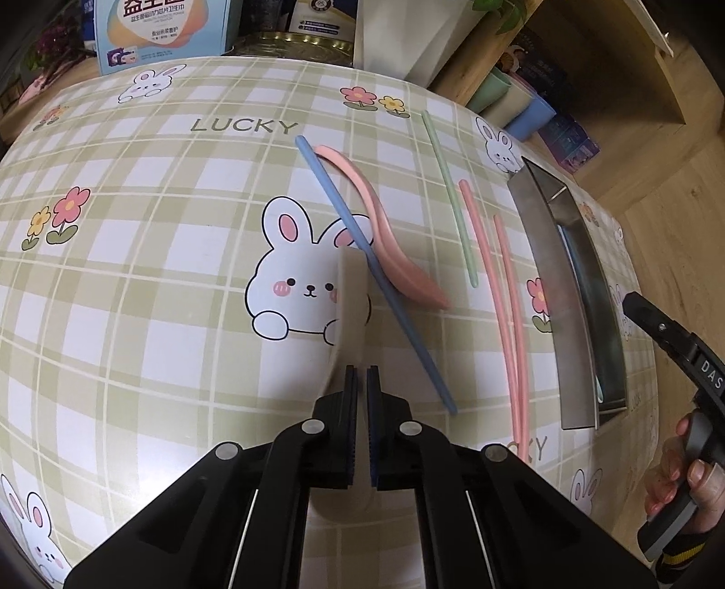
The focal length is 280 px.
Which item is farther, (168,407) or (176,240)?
(176,240)

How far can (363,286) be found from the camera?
0.15 metres

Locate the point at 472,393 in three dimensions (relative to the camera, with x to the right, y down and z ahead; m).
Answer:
(0.072, 0.059, 0.162)

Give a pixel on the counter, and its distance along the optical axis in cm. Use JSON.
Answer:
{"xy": [136, 272], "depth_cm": 12.3}

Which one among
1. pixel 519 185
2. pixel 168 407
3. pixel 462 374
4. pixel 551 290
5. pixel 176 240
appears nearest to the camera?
pixel 168 407

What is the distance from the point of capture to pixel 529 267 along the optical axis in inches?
9.00

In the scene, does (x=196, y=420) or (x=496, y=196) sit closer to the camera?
(x=196, y=420)

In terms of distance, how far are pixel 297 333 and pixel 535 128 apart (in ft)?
1.84

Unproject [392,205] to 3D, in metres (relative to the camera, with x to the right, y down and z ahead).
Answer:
(0.024, -0.070, 0.196)

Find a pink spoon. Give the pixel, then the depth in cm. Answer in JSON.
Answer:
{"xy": [390, 244], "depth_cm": 17.5}

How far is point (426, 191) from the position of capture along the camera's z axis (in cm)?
21.4

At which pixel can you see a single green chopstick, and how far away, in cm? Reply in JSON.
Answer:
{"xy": [454, 195], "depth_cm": 21.9}

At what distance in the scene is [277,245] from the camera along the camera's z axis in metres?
0.16

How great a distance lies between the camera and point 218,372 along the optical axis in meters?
0.12

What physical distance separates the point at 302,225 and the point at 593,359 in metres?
0.24

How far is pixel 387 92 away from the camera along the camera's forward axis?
0.862ft

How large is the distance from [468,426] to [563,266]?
16.2 cm

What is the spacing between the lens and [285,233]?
16.1 centimetres

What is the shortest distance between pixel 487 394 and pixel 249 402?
0.15 m

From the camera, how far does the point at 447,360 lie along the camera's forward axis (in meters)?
0.16

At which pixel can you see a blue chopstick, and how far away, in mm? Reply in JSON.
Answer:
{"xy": [376, 272], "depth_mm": 170}
